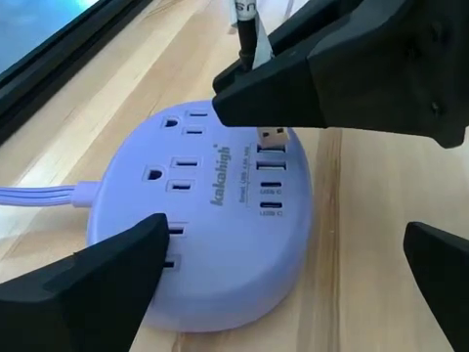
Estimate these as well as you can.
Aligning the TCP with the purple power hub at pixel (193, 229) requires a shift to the left.
